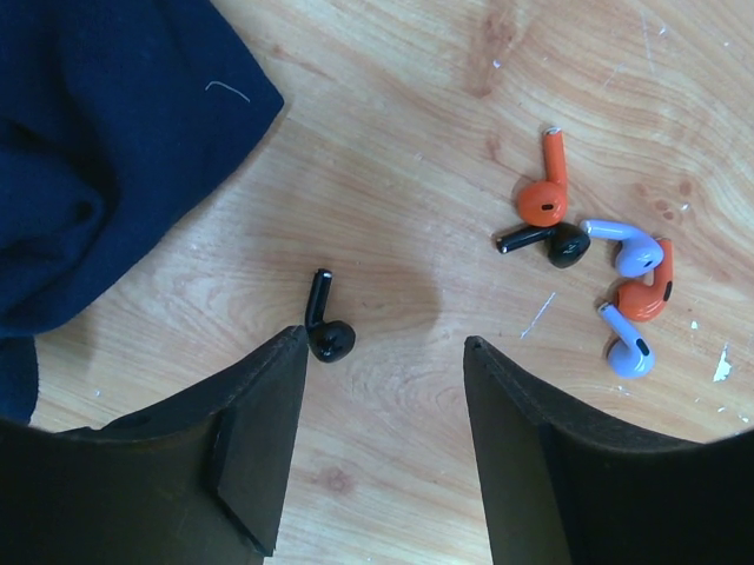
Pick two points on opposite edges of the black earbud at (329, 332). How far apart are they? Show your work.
Physical span ≈ 2.8 cm
Edge pixels: (311, 286), (340, 360)
Span in the image = √((340 − 311)² + (360 − 286)²) = 79 px
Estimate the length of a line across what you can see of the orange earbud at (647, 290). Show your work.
Physical span ≈ 2.7 cm
Edge pixels: (626, 317), (672, 260)
Span in the image = √((672 − 626)² + (317 − 260)²) = 73 px
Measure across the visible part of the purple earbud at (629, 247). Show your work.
Physical span ≈ 2.4 cm
Edge pixels: (607, 221), (649, 271)
Span in the image = √((649 − 607)² + (271 − 221)²) = 65 px
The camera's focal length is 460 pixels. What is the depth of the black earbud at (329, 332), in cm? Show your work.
Depth = focal length × physical span ÷ span in the image = 460 × 2.8 ÷ 79 = 16.3 cm
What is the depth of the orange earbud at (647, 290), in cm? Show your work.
Depth = focal length × physical span ÷ span in the image = 460 × 2.7 ÷ 73 = 17.0 cm
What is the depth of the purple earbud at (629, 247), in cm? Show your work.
Depth = focal length × physical span ÷ span in the image = 460 × 2.4 ÷ 65 = 17.0 cm
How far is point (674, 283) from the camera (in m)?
0.183
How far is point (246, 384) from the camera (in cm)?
9.8
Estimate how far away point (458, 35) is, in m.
0.146
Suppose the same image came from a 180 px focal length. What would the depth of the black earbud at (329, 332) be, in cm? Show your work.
Depth = focal length × physical span ÷ span in the image = 180 × 2.8 ÷ 79 = 6.4 cm
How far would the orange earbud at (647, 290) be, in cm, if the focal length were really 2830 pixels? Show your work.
Depth = focal length × physical span ÷ span in the image = 2830 × 2.7 ÷ 73 = 104.7 cm
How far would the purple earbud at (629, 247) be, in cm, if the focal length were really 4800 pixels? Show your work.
Depth = focal length × physical span ÷ span in the image = 4800 × 2.4 ÷ 65 = 177.2 cm
